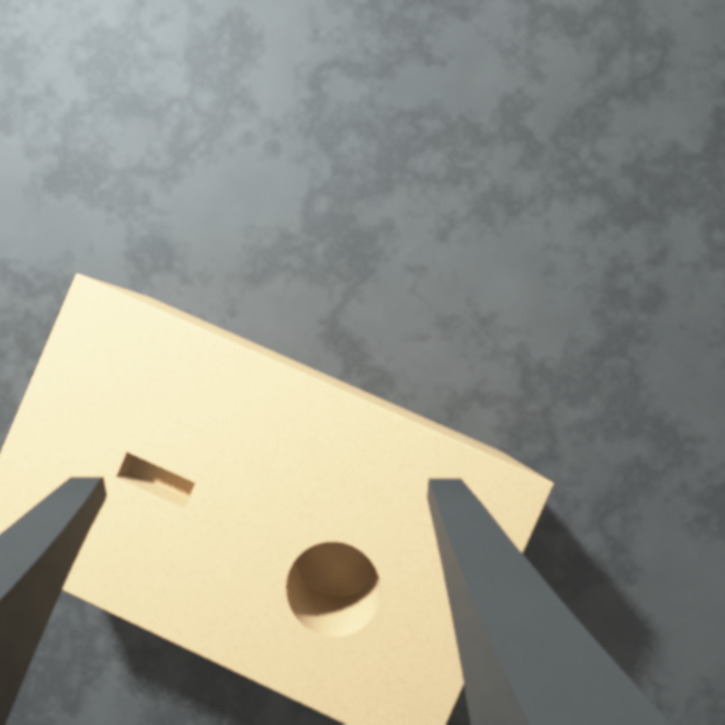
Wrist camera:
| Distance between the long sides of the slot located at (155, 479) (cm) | 1 |
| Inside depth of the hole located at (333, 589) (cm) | 4 |
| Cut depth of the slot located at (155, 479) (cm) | 1 |
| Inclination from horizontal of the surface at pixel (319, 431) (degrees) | 0 |
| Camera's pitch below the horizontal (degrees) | 89 |
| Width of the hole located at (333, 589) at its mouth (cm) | 4 |
